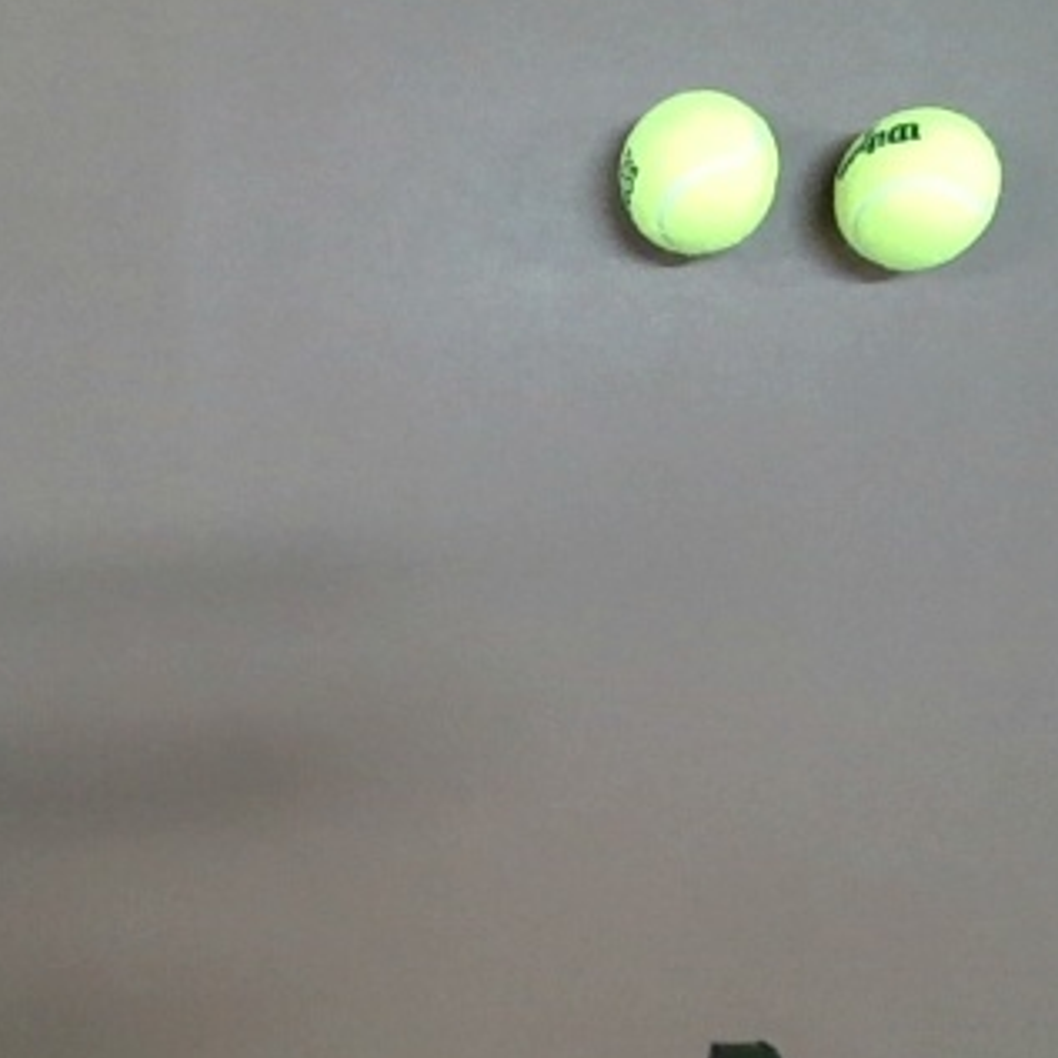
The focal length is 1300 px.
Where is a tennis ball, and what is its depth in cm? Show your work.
Position in the image: (699, 151)
Edges: (697, 91), (697, 255)
Span in pixels = 255 - 91 = 164 px
Actual span ≈ 6.7 cm
Distance from the camera = focal length · actual span / span in pixels = 1300 · 6.7 / 164 = 53.1 cm
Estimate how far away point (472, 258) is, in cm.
60.0
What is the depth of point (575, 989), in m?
0.665
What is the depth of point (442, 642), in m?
0.633
